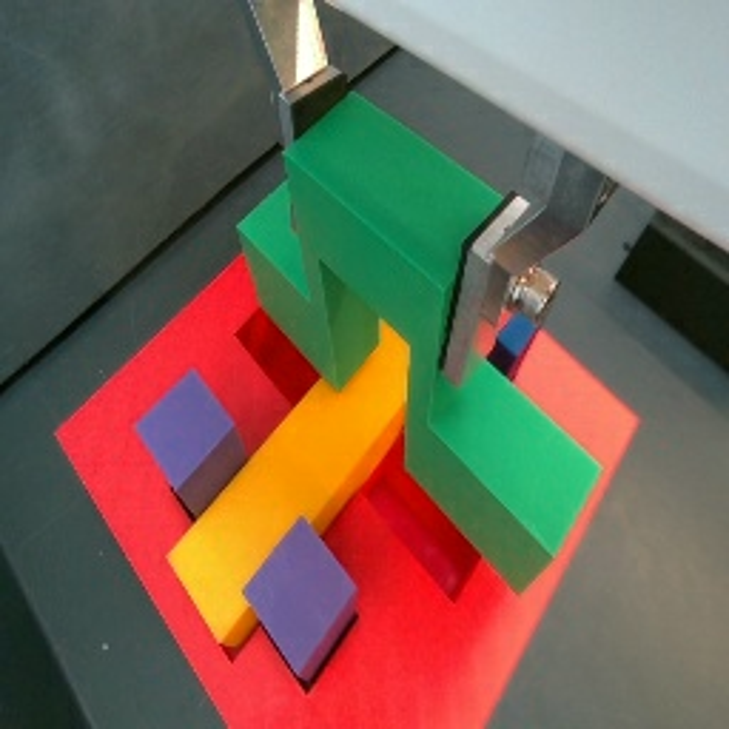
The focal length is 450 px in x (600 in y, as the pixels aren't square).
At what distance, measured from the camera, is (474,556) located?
0.812ft

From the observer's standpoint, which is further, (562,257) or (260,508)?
(562,257)

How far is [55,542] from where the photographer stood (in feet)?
0.882

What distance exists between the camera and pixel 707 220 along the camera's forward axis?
0.058 meters

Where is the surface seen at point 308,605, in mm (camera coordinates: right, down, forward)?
(-17, 63, 157)

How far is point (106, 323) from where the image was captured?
328 mm

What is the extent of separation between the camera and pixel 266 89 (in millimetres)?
381

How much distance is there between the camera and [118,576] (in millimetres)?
262

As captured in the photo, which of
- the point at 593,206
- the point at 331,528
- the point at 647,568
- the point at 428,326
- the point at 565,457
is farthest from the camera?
the point at 647,568

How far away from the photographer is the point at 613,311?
342mm

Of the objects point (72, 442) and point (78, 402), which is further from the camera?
point (78, 402)

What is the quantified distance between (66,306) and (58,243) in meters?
0.033

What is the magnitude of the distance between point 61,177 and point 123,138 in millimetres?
48

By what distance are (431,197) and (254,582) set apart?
11.5cm

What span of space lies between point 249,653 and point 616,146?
202mm

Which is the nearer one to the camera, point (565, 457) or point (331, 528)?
point (565, 457)

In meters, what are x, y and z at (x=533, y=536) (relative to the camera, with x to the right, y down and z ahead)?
(0.059, 0.042, 0.146)

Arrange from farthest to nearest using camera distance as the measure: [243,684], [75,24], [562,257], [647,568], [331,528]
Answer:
[562,257]
[75,24]
[647,568]
[331,528]
[243,684]

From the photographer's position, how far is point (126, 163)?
1.074 ft

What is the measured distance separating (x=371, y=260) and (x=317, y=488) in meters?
0.097

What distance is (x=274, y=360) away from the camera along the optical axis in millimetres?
310

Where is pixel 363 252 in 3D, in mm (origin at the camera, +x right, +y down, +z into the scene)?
(2, -26, 135)

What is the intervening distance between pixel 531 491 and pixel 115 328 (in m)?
0.299
